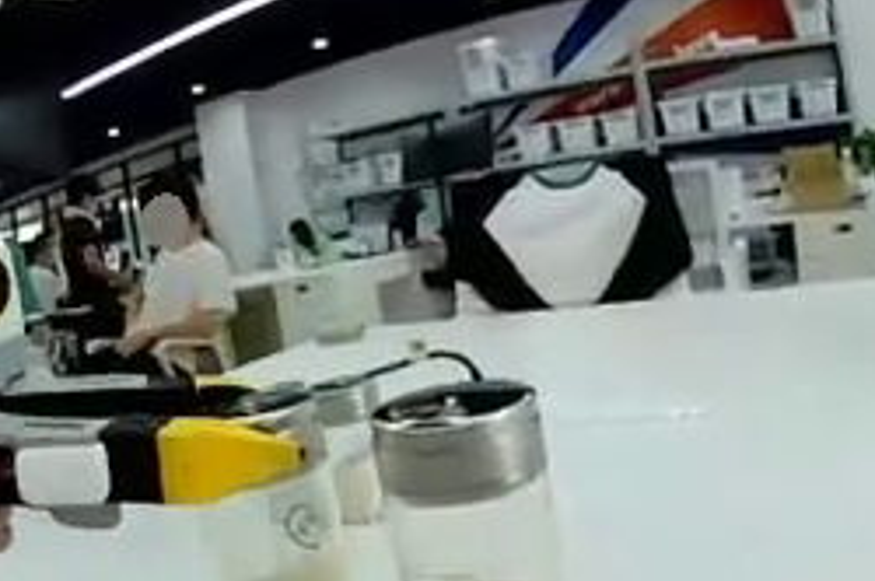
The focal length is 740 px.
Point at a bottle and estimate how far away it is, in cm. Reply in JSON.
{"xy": [456, 449], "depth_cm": 20.9}
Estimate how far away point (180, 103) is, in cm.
564.3
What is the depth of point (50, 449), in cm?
21.6
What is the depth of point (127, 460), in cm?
22.4
